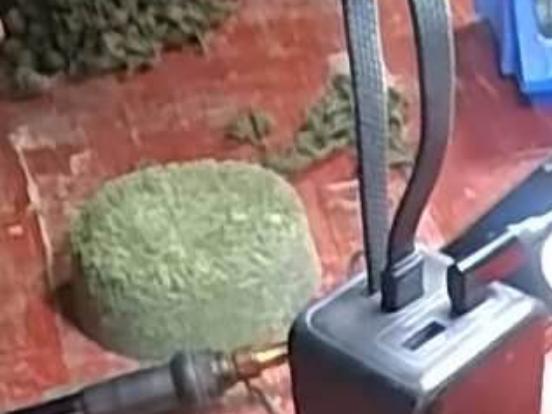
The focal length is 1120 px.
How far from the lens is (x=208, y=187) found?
0.540 m

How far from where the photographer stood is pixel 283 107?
713 millimetres

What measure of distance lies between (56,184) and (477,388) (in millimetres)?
409

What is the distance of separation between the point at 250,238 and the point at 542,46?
0.861ft

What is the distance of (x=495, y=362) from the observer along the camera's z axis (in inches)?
11.01

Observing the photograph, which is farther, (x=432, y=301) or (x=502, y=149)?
(x=502, y=149)

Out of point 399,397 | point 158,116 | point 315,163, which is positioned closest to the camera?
point 399,397

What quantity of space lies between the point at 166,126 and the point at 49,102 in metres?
0.076

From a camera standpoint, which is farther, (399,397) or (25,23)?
(25,23)

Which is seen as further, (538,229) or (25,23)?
(25,23)

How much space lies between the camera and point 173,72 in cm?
77.2

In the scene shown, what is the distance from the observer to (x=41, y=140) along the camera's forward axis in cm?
69.4

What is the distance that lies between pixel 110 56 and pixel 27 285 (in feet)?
0.905

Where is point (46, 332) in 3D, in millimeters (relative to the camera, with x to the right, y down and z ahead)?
(-105, 58, 526)

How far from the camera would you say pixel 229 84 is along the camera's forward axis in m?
0.763

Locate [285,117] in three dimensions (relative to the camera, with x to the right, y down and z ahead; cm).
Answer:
(0.6, -5.4, 69.6)

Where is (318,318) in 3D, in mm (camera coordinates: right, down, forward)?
(11, 29, 290)

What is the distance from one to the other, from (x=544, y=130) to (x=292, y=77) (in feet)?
0.598

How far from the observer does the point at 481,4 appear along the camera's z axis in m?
0.807

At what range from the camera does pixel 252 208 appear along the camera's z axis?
1.694 feet

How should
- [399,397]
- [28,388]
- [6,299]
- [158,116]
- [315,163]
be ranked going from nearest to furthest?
[399,397] → [28,388] → [6,299] → [315,163] → [158,116]

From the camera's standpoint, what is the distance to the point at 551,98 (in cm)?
66.9

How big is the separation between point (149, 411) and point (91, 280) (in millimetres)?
80
